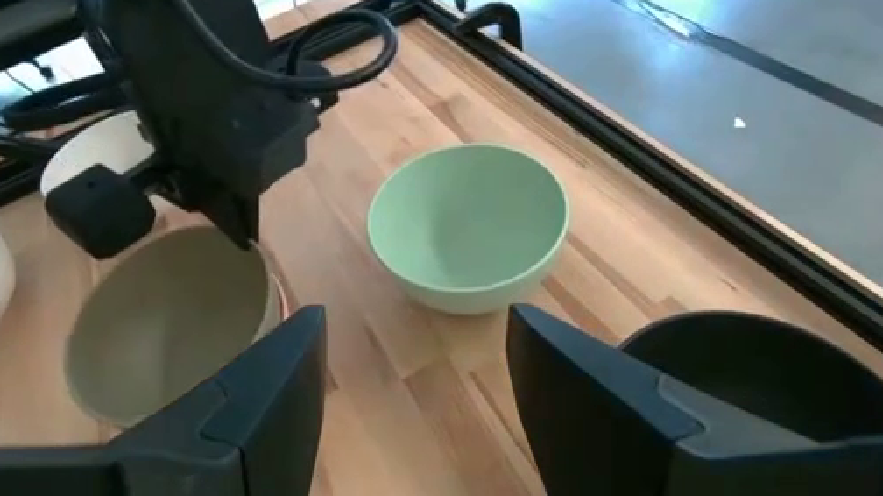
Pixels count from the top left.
**Question:** find the forward offset of the pale mint green bowl at 468,226 from the fingertips along the gripper's pointing direction
**Answer:** 37.4 centimetres.

**Question:** Would you say the pale mint green bowl at 468,226 is left or right of the gripper?
**Answer:** Right.

